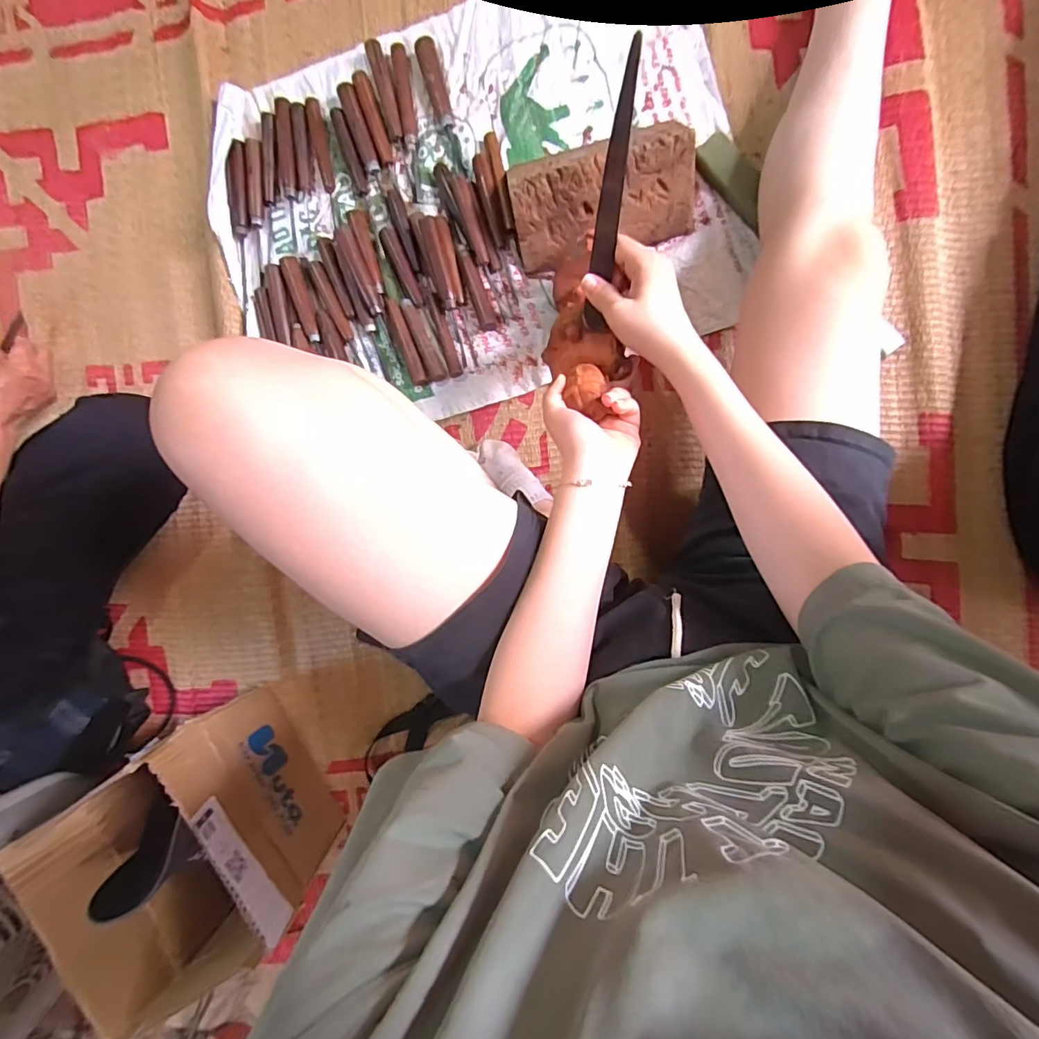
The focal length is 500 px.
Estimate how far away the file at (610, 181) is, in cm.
39.7
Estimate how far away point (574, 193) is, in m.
0.549
